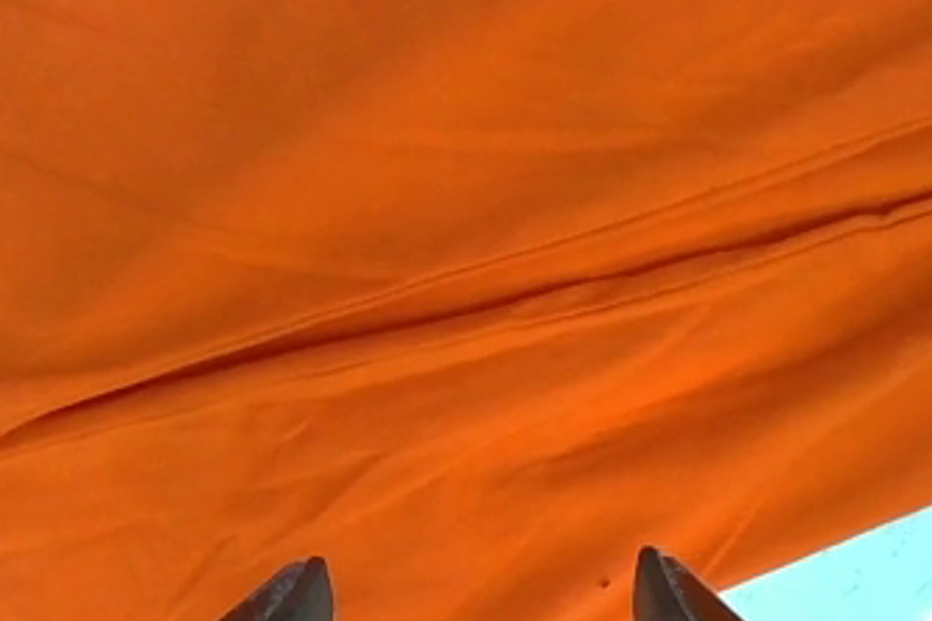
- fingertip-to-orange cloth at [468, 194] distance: 14.4 centimeters
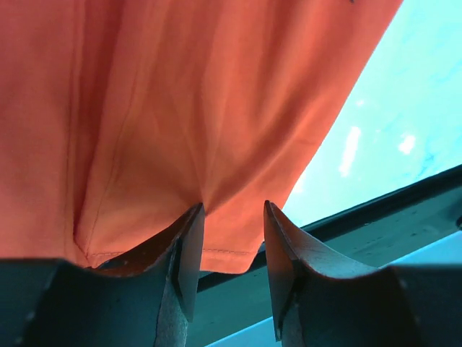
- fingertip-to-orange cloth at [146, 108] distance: 6.6 centimeters
